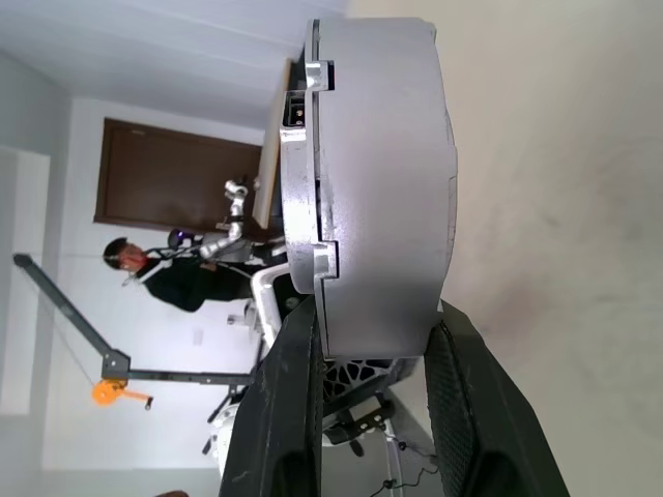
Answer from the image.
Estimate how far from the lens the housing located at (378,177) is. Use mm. 71 millimeters
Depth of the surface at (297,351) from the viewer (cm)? 7.3 centimeters
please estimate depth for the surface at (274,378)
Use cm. 6.8 centimeters
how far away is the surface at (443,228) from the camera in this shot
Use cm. 7.2 centimeters
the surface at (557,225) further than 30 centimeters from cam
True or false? false
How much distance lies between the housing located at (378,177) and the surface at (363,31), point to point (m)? 0.034 meters
